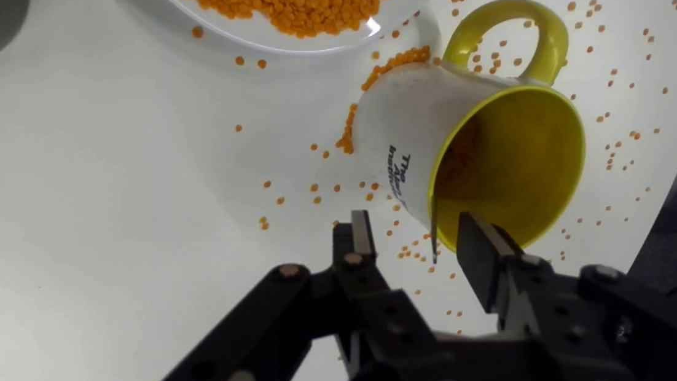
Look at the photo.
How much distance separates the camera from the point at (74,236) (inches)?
8.8
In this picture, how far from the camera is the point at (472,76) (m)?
0.199
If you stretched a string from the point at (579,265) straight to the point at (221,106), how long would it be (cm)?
34.3
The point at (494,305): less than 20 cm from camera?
Yes
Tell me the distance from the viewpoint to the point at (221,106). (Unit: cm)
22.4
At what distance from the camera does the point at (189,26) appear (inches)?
8.0
